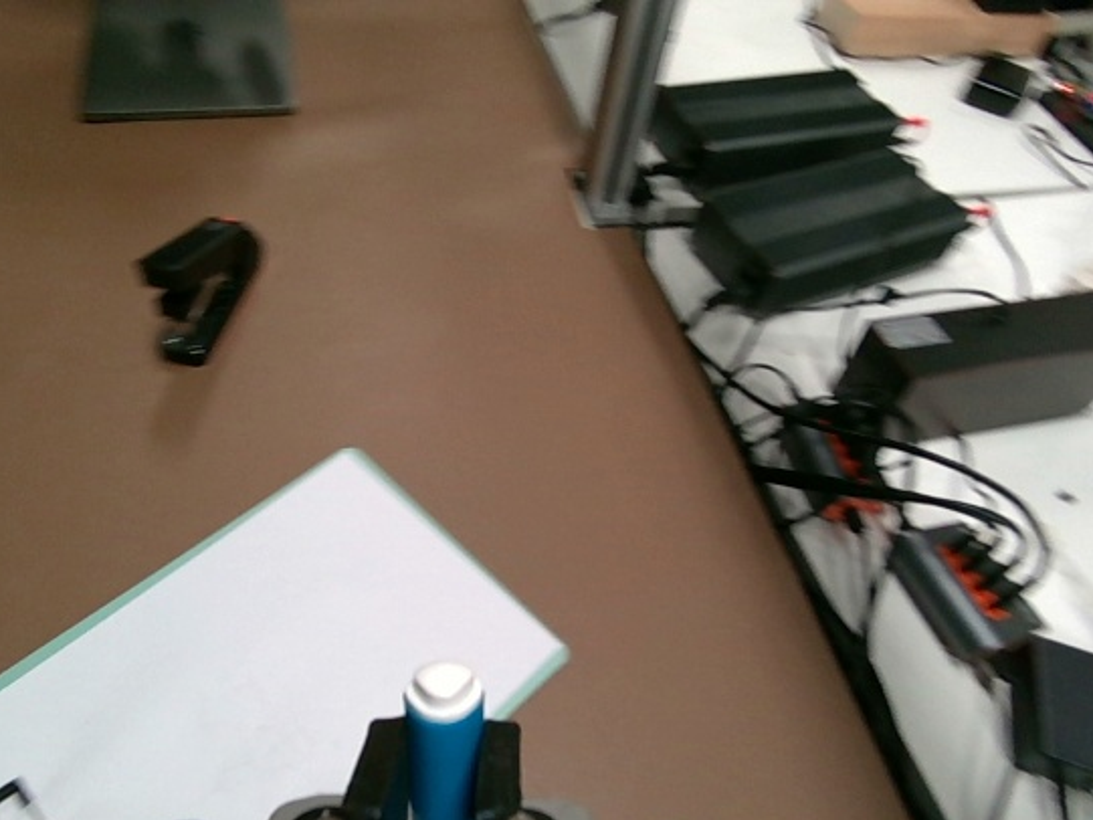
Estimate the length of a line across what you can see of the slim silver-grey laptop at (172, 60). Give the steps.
True size ~ 20.9 cm
Opposite edges: (87, 60), (289, 60)
Size in pixels = 289 - 87 = 202 px
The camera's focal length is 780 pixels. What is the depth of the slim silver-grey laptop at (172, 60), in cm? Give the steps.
Distance = focal length * true size / size in pixels = 780 * 20.9 / 202 = 80.7 cm
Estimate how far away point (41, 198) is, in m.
0.700
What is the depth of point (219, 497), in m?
0.541
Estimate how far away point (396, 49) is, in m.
0.908
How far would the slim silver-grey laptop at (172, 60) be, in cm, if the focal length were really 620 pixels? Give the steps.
Distance = focal length * true size / size in pixels = 620 * 20.9 / 202 = 64.1 cm
